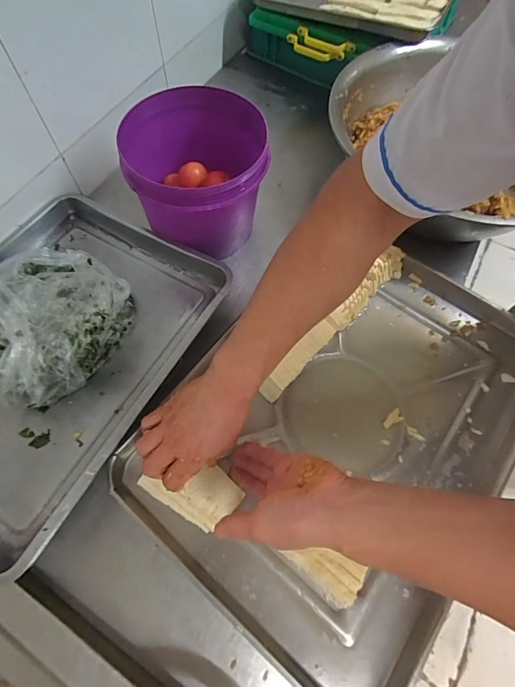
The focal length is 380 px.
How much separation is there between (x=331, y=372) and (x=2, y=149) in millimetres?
621

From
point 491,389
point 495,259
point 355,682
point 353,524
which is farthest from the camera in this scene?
point 495,259

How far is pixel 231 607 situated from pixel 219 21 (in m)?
1.09

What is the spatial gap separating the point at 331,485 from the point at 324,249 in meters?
0.23

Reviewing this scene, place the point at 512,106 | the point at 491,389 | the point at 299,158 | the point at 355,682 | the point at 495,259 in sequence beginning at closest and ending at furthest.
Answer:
the point at 512,106 → the point at 355,682 → the point at 491,389 → the point at 299,158 → the point at 495,259

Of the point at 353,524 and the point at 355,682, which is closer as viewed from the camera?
the point at 353,524

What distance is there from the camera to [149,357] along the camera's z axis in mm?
570

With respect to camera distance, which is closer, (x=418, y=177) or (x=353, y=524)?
(x=418, y=177)

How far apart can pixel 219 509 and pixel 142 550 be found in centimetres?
12.2

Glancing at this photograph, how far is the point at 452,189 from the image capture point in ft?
0.99

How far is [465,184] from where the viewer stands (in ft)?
0.98

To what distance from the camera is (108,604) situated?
0.49 metres

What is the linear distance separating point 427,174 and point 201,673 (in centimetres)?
57.9

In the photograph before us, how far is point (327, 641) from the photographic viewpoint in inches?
19.00

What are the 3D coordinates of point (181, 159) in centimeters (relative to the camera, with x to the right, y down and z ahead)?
(-13.7, -33.4, 64.4)

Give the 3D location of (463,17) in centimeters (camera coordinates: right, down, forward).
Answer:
(58.0, -92.4, 101.5)

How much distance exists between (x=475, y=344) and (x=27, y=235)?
0.78 m

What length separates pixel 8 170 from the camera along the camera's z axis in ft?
1.84

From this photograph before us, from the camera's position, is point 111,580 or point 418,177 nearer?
point 418,177

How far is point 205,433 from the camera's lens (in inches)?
17.08

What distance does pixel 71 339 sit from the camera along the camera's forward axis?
1.588 ft

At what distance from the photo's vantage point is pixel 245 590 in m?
0.49

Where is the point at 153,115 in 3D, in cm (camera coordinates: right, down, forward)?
(-17.1, -37.3, 57.3)
